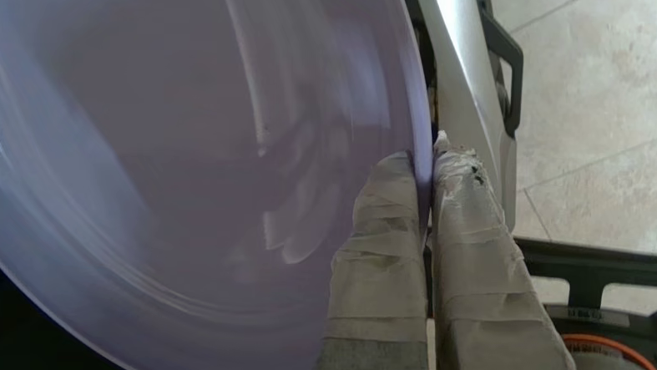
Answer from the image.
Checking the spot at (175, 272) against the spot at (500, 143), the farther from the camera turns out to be the spot at (500, 143).
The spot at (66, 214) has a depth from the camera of 21.5 cm.
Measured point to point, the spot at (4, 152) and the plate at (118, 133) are 4.0 cm apart.
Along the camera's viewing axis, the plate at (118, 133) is 21.3 cm out.
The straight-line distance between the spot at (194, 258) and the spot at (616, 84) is 98.8 cm.
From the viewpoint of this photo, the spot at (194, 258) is 21.1 cm away.
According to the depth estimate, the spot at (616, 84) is 96.9 cm from the camera.
